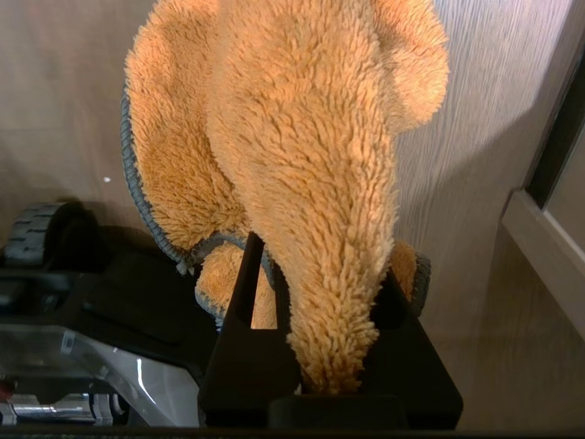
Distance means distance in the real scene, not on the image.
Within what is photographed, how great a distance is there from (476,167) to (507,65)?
0.140 m

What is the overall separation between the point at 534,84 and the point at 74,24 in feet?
1.806

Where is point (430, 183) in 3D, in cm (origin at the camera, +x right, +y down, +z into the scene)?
(19.7, -5.2, 56.9)

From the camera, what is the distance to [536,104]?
50.3 centimetres

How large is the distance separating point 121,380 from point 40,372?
0.087 meters

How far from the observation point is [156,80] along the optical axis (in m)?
0.107

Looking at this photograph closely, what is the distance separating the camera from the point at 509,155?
545 millimetres

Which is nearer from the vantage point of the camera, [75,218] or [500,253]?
[75,218]

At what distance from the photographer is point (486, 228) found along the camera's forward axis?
0.615m

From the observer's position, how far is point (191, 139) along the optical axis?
0.106 metres

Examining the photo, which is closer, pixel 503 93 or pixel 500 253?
pixel 503 93

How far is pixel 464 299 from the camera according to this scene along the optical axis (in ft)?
2.316

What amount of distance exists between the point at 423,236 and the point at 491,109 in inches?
8.37

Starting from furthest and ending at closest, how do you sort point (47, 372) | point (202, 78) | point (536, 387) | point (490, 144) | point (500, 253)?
1. point (536, 387)
2. point (500, 253)
3. point (490, 144)
4. point (47, 372)
5. point (202, 78)

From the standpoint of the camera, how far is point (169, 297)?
48.8 cm

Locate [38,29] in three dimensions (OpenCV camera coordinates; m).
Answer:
(-0.291, -0.217, 0.421)

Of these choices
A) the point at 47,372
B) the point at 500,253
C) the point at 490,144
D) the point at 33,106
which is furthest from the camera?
the point at 500,253

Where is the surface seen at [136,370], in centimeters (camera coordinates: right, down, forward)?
(-16.9, 16.2, 40.3)

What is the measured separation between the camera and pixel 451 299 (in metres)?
0.706

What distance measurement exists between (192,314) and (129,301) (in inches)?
3.62

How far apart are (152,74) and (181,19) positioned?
0.059 ft

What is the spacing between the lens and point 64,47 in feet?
1.420
